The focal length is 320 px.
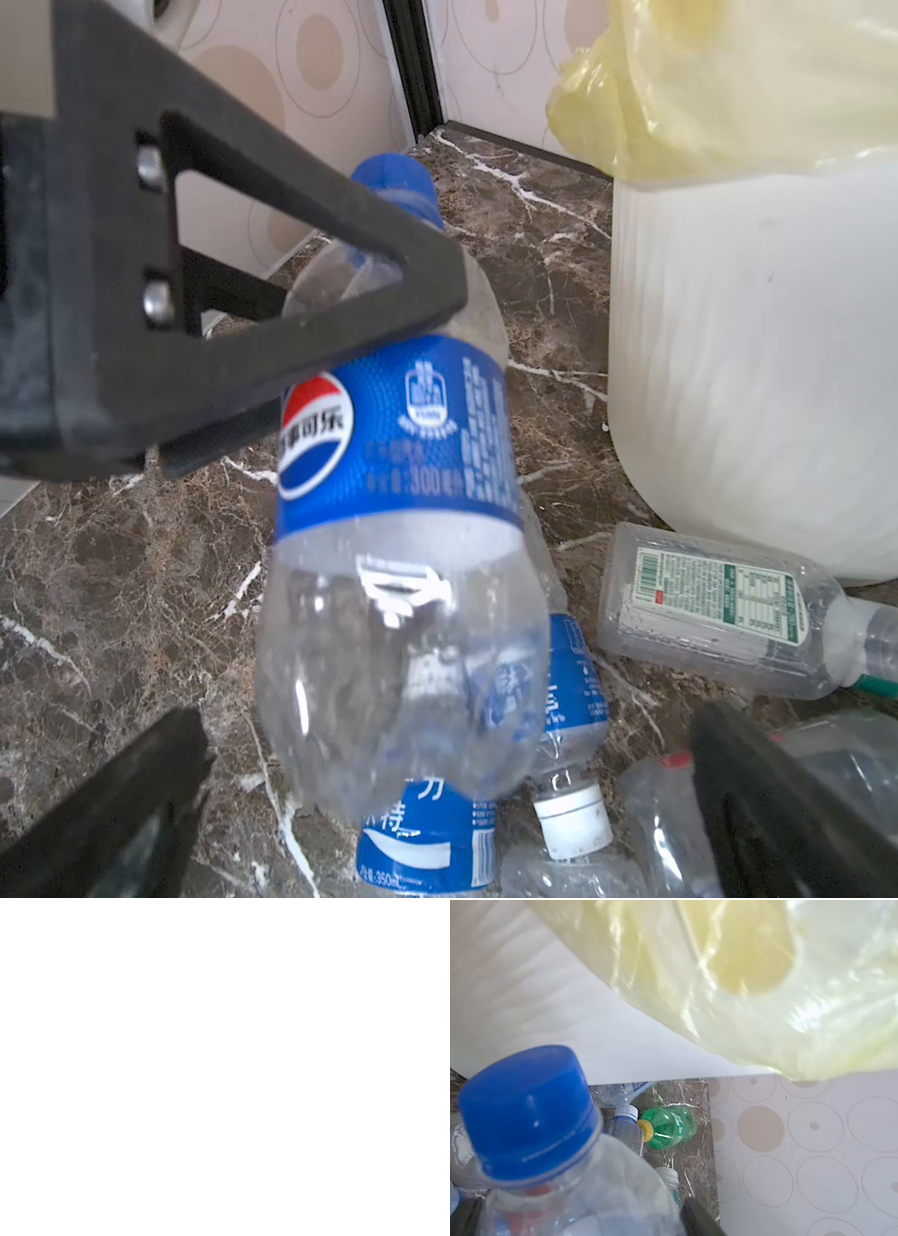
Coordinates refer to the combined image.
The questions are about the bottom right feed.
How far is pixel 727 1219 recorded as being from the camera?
0.880m

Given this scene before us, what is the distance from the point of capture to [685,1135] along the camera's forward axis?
56.5 cm

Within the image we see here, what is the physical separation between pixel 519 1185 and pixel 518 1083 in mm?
21

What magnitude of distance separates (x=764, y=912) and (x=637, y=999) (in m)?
0.053

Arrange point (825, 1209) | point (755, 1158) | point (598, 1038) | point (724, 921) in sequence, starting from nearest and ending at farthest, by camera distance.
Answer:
1. point (724, 921)
2. point (598, 1038)
3. point (825, 1209)
4. point (755, 1158)

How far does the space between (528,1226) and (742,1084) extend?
90.0 centimetres

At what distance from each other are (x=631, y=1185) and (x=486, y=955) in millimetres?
155

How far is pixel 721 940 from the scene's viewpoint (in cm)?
11.8

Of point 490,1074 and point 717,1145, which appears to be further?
point 717,1145

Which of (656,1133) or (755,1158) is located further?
(755,1158)

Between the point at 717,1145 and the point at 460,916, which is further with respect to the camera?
the point at 717,1145

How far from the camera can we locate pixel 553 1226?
0.069 m

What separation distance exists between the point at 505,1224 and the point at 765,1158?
0.865 metres

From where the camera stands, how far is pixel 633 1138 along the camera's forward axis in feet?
1.424

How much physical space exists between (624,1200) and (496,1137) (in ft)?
0.106

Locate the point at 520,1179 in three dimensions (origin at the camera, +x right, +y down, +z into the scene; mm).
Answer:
(-32, 22, 64)

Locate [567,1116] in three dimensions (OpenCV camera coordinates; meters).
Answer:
(-0.023, 0.010, 0.067)

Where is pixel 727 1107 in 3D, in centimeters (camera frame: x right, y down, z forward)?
(12.9, 9.3, 94.5)

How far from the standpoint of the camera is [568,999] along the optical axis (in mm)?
158

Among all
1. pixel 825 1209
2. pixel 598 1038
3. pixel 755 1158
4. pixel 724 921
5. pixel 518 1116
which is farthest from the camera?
pixel 755 1158

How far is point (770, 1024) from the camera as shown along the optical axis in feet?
0.445

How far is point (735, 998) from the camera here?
13.0cm

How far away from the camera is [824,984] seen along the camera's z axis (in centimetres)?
12.1
